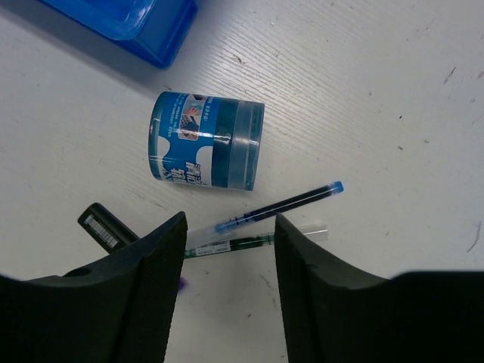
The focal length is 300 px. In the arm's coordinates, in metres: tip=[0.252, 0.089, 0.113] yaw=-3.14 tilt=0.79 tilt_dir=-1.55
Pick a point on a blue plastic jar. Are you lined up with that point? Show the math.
Blue plastic jar: pixel (204, 141)
Spot straight below the gripper: (237, 193)
Error right in the picture ≈ -0.019 m
Error up in the picture ≈ 0.040 m
Picture right, in the arm's axes = (cos(yaw), sin(yaw)) = (cos(-3.14), sin(-3.14)) = (-1.000, -0.002)
Picture up, in the arm's axes = (-sin(yaw), cos(yaw)) = (0.002, -1.000)
Move = error right × picture right + error up × picture up = -0.019 × (-1.000, -0.002) + 0.040 × (0.002, -1.000) = (0.019, -0.040) m
Target = tip + move = (0.252, 0.089) + (0.019, -0.040) = (0.271, 0.049) m
Distance to move = √(0.019² + (-0.040)²) = 0.044 m
Lined up (within 0.02 m)? 0.044 ≥ 0.02, so no
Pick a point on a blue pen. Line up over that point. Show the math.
Blue pen: pixel (200, 237)
Spot straight below the gripper: (237, 193)
Error right in the picture ≈ -0.032 m
Error up in the picture ≈ -0.039 m
Picture right, in the arm's axes = (cos(yaw), sin(yaw)) = (cos(-3.14), sin(-3.14)) = (-1.000, -0.002)
Picture up, in the arm's axes = (-sin(yaw), cos(yaw)) = (0.002, -1.000)
Move = error right × picture right + error up × picture up = -0.032 × (-1.000, -0.002) + (-0.039) × (0.002, -1.000) = (0.032, 0.039) m
Target = tip + move = (0.252, 0.089) + (0.032, 0.039) = (0.284, 0.128) m
Distance to move = √(0.032² + 0.039²) = 0.050 m
Lined up already (within 0.02 m)? 0.050 ≥ 0.02, so no
